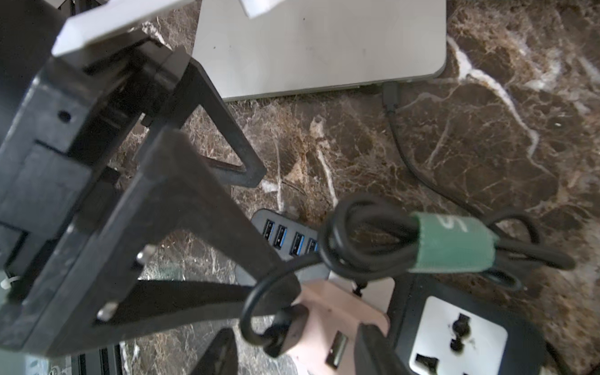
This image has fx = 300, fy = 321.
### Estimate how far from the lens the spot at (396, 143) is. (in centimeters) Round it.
19 cm

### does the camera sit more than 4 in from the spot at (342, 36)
yes

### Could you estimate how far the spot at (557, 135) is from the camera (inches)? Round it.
6 in

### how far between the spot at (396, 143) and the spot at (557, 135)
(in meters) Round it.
0.08 m

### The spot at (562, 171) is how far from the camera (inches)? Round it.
6 in

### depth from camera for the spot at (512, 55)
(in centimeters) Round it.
18 cm

